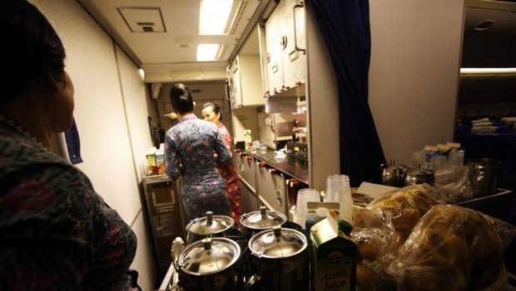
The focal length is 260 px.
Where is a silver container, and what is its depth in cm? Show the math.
Pixel: (208, 227)
Edge pixels: (186, 233), (234, 220)
Apparent size = √((234 - 186)² + (233 - 220)²) = 50 px
Actual size ≈ 13.5 cm
Depth = focal length × actual size / apparent size = 260 × 13.5 / 50 = 70.2 cm
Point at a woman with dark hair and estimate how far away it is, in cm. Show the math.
Pixel: (195, 158)
Edge pixels: (178, 83), (205, 215)
Apparent size = √((205 - 178)² + (215 - 83)²) = 135 px
Actual size ≈ 79.5 cm
Depth = focal length × actual size / apparent size = 260 × 79.5 / 135 = 153.1 cm
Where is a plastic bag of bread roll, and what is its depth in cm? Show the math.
Pixel: (406, 206)
Edge pixels: (369, 208), (437, 193)
Apparent size = √((437 - 369)² + (208 - 193)²) = 70 px
Actual size ≈ 20.7 cm
Depth = focal length × actual size / apparent size = 260 × 20.7 / 70 = 76.9 cm
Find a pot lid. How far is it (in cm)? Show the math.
Pixel: (209, 256)
Edge pixels: (179, 263), (240, 248)
Apparent size = √((240 - 179)² + (263 - 248)²) = 63 px
Actual size ≈ 13.8 cm
Depth = focal length × actual size / apparent size = 260 × 13.8 / 63 = 57.0 cm
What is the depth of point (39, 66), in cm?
50.5
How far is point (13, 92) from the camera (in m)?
0.491
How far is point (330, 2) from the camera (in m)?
1.116
